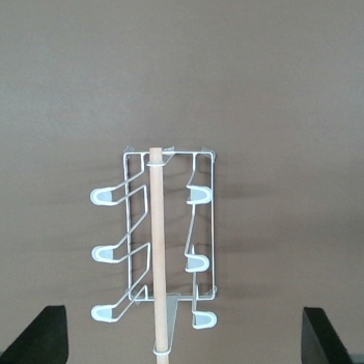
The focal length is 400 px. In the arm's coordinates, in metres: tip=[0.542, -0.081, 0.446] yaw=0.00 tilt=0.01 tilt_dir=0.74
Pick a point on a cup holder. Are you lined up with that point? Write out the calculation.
Cup holder: pixel (198, 263)
Where the gripper would land: (200, 197)
Offset right in the picture ≈ -0.001 m
Offset up in the picture ≈ -0.057 m
Picture right, in the arm's axes = (cos(yaw), sin(yaw)) = (cos(0.00), sin(0.00)) = (1.000, 0.000)
Picture up, in the arm's axes = (-sin(yaw), cos(yaw)) = (0.000, 1.000)
Move = offset right * picture right + offset up * picture up = -0.001 * (1.000, 0.000) + (-0.057) * (0.000, 1.000) = (-0.001, -0.057) m
Goal = tip + move = (0.542, -0.081) + (-0.001, -0.057) = (0.541, -0.138) m
Length of the move = sqrt((-0.001)^2 + (-0.057)^2) = 0.057 m
Lined up (within 0.02 m)? 0.057 >= 0.02, so no
